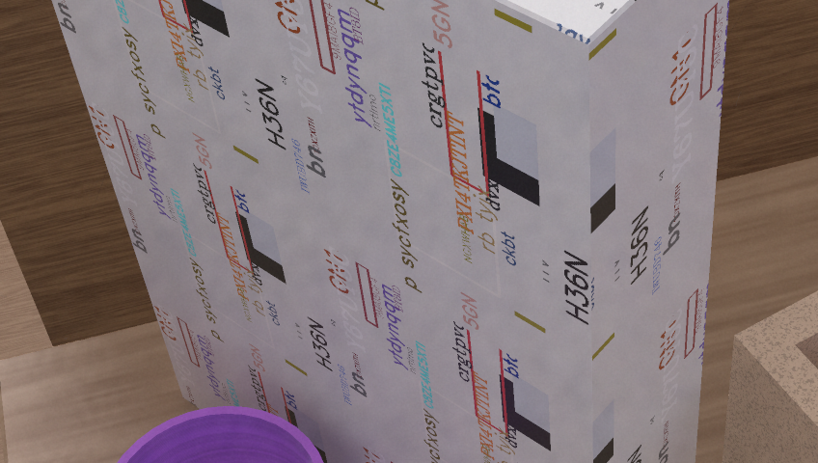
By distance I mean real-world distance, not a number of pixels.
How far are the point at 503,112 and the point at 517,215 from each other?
0.107 ft

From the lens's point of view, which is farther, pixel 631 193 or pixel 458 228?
pixel 458 228

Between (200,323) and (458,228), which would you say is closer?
(458,228)

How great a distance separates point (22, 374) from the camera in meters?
0.645

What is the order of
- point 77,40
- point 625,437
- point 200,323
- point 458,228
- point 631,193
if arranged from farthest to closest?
1. point 200,323
2. point 77,40
3. point 625,437
4. point 458,228
5. point 631,193

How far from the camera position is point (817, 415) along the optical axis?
45.8 centimetres

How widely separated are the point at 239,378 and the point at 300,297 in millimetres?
89

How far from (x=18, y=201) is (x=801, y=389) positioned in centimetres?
47.9

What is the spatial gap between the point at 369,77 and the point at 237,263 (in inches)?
5.49

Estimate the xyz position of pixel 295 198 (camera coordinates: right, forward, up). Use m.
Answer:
(-0.031, 0.456, 0.009)

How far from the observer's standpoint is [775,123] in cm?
92.5

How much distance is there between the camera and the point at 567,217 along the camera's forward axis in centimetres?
36.9

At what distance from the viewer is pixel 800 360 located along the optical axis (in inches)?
18.52

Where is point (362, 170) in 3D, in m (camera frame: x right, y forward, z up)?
(-0.012, 0.420, 0.016)

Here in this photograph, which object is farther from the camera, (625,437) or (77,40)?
(77,40)

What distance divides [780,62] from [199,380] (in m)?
0.424

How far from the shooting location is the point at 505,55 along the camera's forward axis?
34.6cm

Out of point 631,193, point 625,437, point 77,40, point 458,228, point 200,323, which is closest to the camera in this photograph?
point 631,193

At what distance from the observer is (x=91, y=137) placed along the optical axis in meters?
0.807

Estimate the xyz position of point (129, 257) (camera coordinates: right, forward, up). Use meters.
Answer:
(-0.149, 0.875, -0.014)

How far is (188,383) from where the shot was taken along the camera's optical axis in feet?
2.019

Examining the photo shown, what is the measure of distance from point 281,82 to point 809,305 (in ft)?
0.572

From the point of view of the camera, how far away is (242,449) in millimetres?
545
